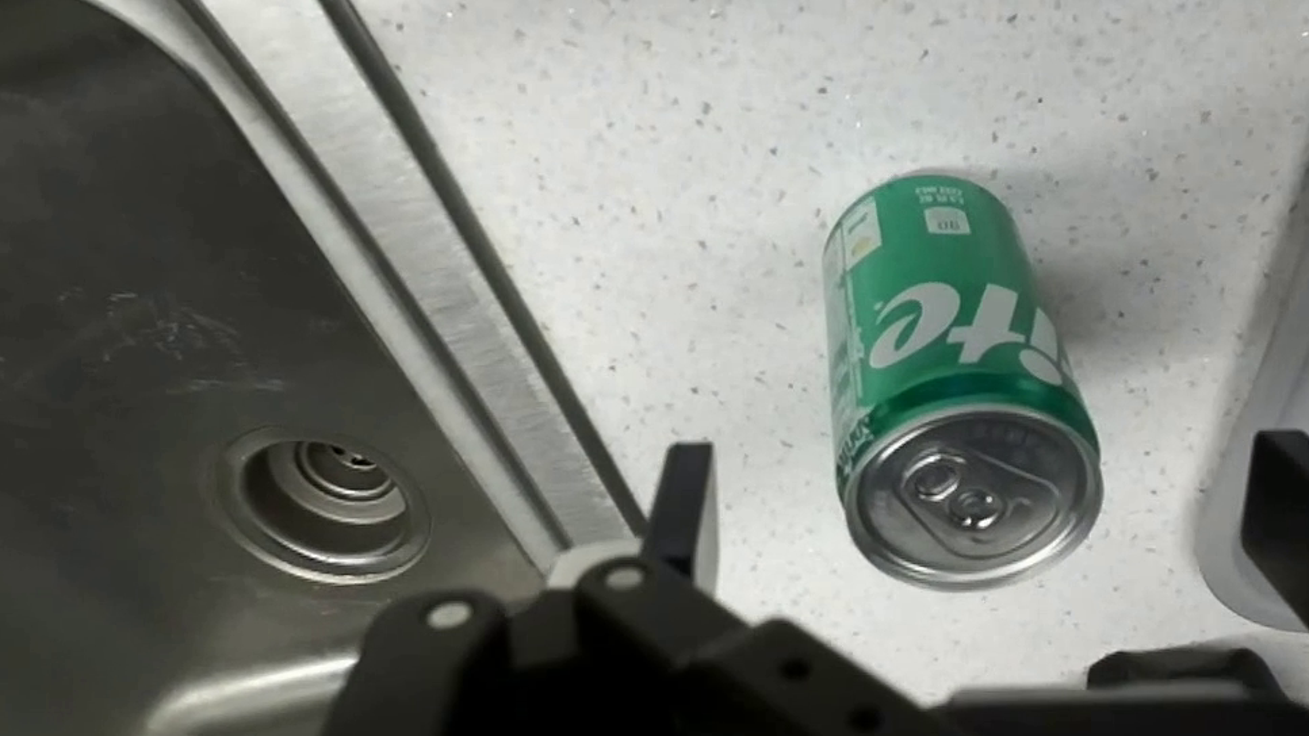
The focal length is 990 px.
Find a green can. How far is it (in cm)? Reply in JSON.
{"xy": [959, 414], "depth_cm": 19.4}
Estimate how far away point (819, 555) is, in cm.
36.7
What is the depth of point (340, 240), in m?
0.286
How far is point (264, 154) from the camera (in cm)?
26.9
